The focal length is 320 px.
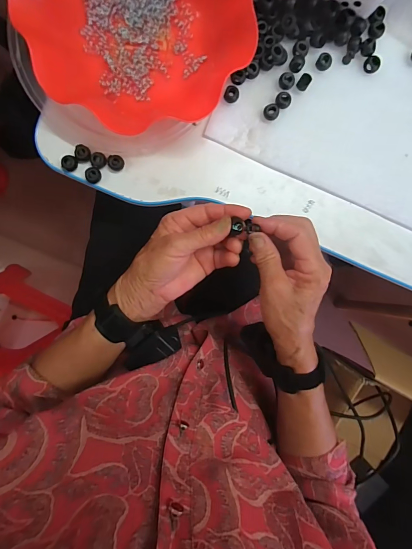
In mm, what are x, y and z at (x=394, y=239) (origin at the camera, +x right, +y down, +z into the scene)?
(243, -45, 416)

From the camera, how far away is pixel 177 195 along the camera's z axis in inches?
15.42

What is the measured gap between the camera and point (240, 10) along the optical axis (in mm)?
325

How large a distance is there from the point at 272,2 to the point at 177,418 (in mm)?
450

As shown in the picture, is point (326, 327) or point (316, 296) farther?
point (326, 327)

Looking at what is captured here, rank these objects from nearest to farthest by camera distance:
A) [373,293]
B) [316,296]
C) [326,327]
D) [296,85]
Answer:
[316,296]
[296,85]
[373,293]
[326,327]

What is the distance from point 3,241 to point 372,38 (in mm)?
1074

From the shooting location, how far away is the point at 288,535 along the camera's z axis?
0.255 meters

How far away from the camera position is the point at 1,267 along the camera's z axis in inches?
41.31

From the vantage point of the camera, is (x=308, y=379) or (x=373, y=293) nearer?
(x=308, y=379)

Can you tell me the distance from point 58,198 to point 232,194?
2.813ft

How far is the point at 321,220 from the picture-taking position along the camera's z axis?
1.337 ft

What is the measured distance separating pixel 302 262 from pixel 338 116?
0.218 m

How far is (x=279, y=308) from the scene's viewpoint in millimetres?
302

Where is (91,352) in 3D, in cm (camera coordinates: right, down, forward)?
(-12.5, 8.6, 35.2)

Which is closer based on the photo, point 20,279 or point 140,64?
point 140,64

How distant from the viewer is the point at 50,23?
1.093ft

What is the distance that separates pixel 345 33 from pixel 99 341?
1.455 ft

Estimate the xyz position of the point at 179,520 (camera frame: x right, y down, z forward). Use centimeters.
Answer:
(-1.8, 17.0, 22.3)

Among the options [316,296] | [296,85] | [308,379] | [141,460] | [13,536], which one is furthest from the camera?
[296,85]

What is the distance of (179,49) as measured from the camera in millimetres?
369

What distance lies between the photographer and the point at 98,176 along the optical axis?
14.83 inches

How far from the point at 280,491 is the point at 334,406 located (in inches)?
8.69
